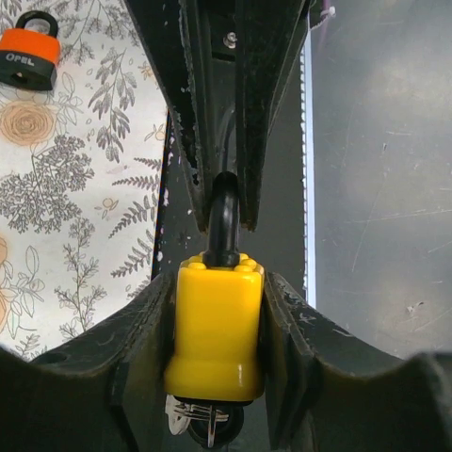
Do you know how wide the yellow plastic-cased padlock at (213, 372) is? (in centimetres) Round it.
2
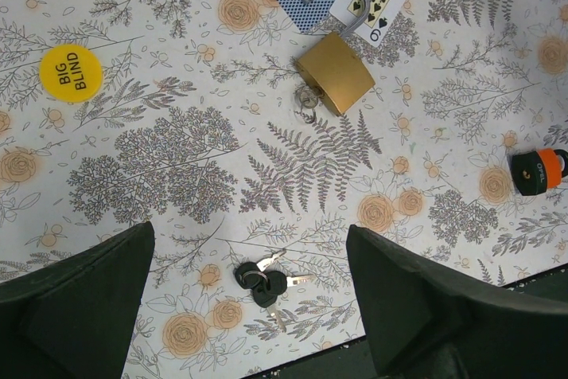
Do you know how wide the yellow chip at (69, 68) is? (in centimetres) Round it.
5
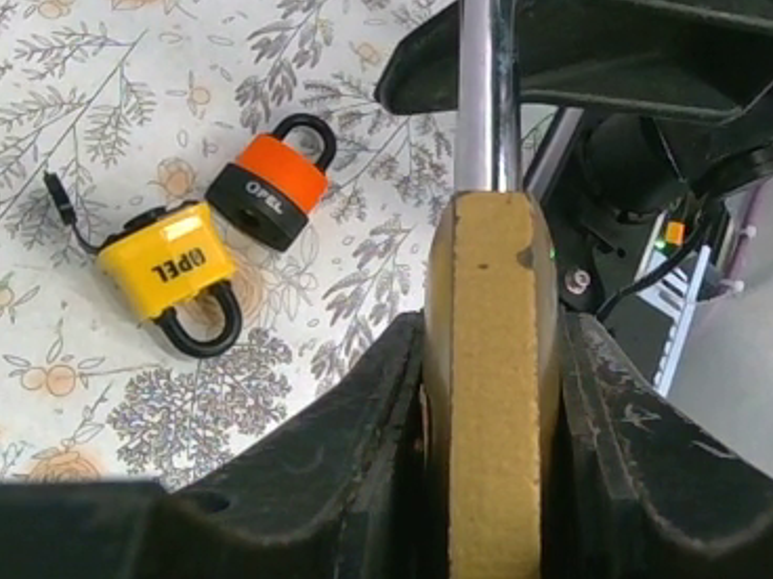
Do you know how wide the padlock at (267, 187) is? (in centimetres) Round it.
4
